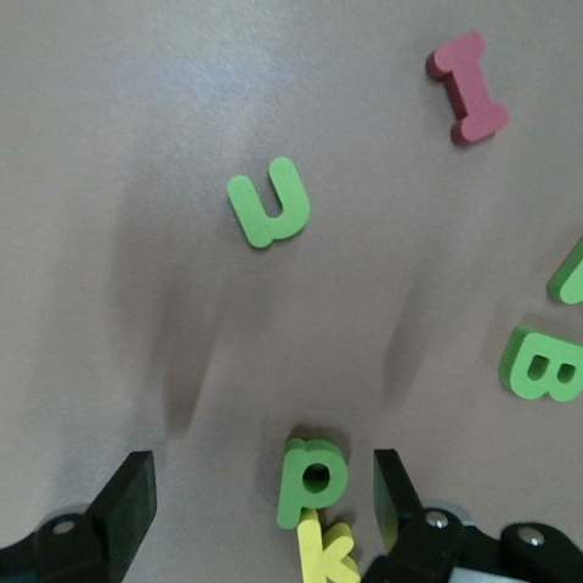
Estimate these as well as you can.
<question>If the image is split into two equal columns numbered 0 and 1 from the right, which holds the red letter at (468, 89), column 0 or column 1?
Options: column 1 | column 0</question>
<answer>column 0</answer>
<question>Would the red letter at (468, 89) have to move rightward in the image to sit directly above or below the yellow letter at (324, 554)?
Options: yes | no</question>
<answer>no</answer>
